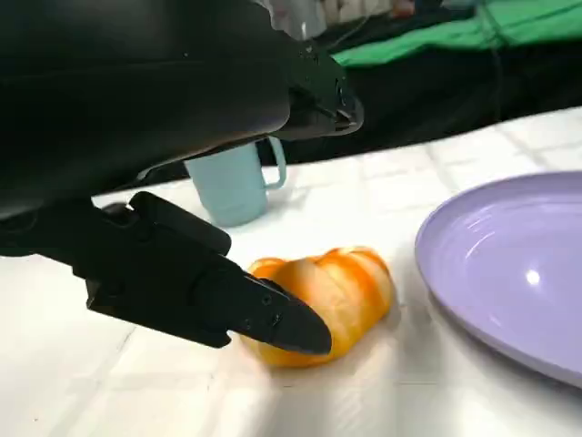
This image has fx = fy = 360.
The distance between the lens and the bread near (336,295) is 18.8cm.
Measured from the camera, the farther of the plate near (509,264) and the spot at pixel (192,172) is the spot at pixel (192,172).
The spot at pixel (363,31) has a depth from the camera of 87.6cm.
